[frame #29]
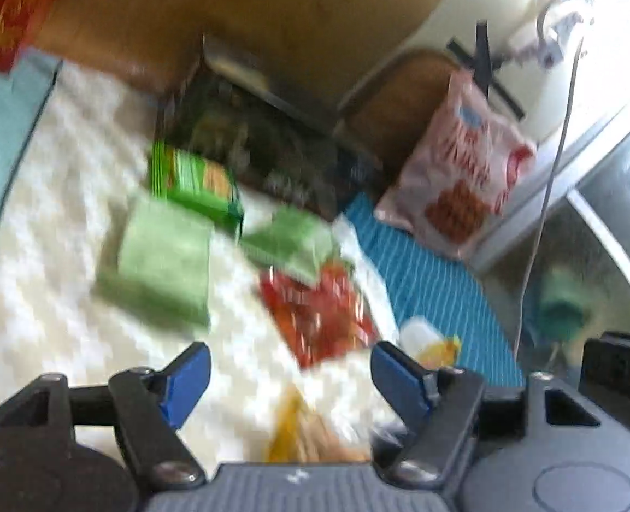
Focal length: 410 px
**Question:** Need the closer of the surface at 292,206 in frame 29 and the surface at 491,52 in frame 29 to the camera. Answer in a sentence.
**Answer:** That would be the surface at 292,206 in frame 29.

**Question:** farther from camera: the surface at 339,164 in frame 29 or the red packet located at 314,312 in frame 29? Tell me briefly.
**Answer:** Looks like the surface at 339,164 in frame 29.

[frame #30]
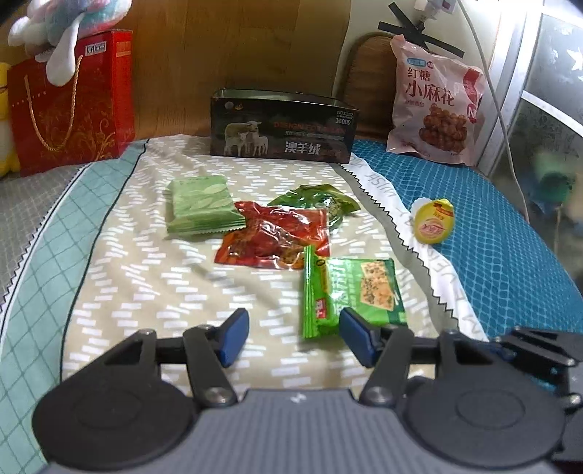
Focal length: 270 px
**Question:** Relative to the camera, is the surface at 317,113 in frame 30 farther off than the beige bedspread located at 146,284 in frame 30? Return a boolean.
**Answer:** true

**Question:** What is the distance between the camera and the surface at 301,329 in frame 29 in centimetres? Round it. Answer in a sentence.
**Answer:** I'd say 25 centimeters.

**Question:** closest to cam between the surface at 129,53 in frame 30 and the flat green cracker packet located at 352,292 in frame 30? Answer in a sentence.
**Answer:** The closer one is the flat green cracker packet located at 352,292 in frame 30.

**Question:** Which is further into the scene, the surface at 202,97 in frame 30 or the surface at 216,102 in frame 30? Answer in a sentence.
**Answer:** The surface at 202,97 in frame 30 is further.

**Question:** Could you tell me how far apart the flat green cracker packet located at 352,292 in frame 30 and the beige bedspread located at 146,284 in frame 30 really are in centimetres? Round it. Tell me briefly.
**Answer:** roughly 14 centimeters

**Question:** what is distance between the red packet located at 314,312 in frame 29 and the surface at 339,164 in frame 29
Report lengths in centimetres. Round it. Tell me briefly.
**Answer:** Roughly 16 centimeters.

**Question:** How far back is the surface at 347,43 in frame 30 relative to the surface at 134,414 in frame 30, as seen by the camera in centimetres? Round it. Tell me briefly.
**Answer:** About 31 centimeters.

